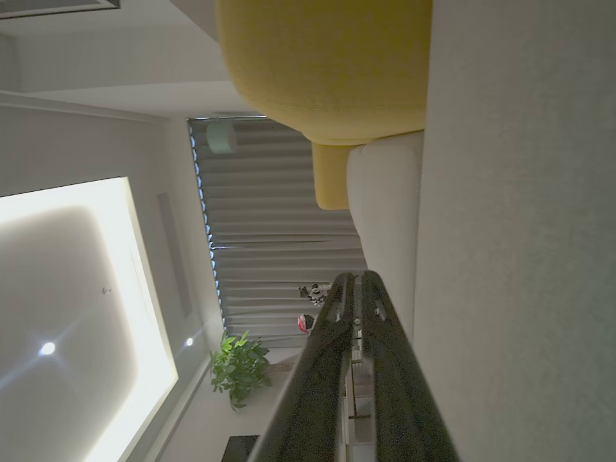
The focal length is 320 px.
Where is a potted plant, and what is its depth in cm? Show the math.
Position in the image: (240, 363)
Edge pixels: (214, 391), (262, 347)
Size in the image = √((262 - 214)² + (391 - 347)²) = 65 px
Real size ≈ 72.2 cm
Distance = focal length × real size / size in the image = 320 × 72.2 / 65 = 355.4 cm
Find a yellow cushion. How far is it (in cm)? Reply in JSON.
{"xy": [326, 58], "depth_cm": 46.8}
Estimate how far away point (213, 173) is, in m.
3.69
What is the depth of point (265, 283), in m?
4.14
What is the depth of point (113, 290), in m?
2.67
